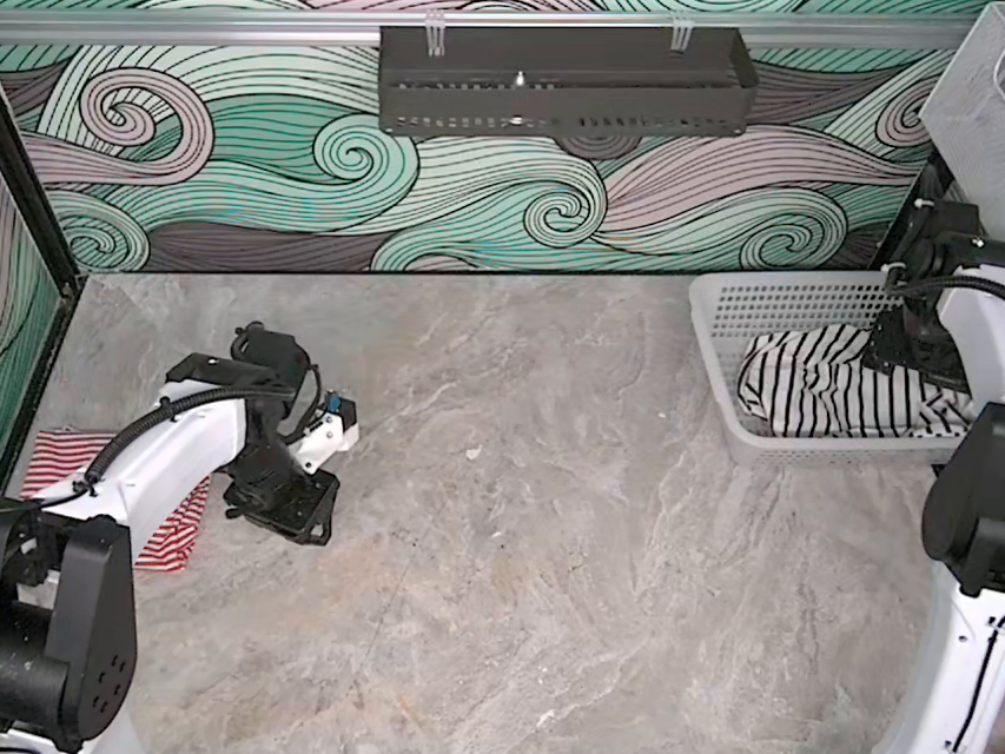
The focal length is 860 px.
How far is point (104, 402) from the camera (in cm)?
108.6
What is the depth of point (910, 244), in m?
0.84
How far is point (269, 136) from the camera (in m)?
1.12
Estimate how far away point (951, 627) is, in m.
0.61
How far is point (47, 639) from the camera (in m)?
0.47
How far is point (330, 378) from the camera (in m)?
1.12
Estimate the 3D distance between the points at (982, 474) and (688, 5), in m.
0.61
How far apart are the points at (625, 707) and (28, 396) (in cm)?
85.2
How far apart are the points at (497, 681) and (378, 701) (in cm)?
12.2
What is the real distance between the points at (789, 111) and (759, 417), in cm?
38.5
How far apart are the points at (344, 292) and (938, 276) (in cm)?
74.1
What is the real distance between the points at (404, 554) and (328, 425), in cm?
20.3
